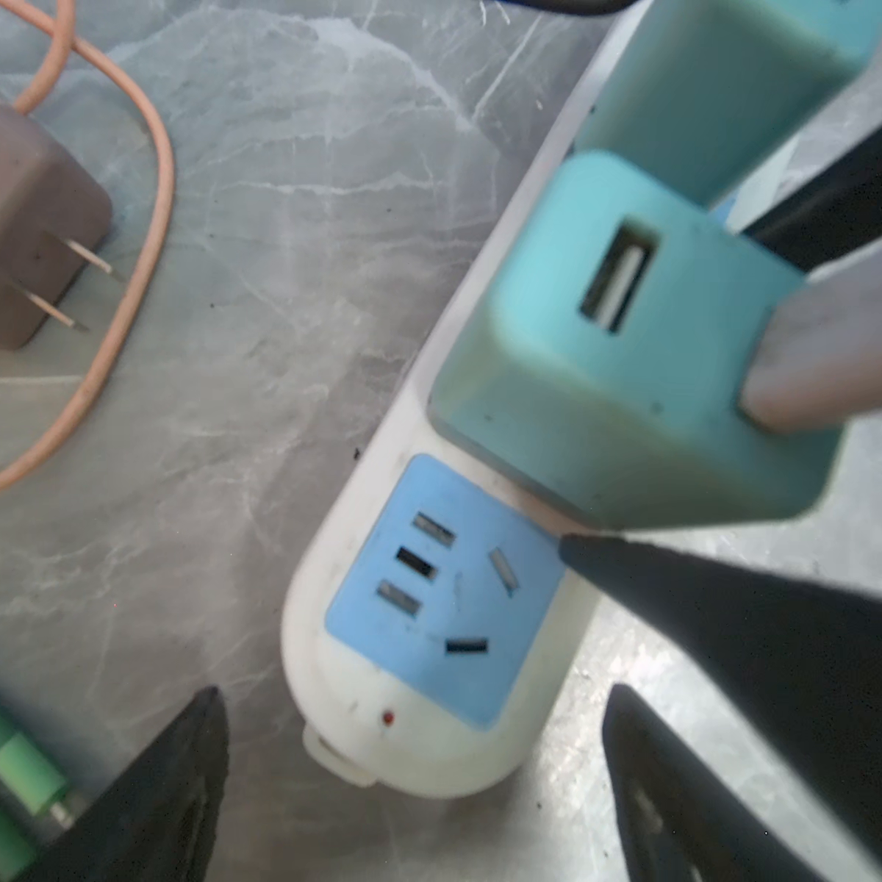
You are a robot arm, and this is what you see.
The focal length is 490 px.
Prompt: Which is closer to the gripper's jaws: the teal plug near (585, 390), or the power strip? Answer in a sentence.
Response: Of the two candidates, the teal plug near (585, 390) and the power strip, the one nearest the TCP is the power strip.

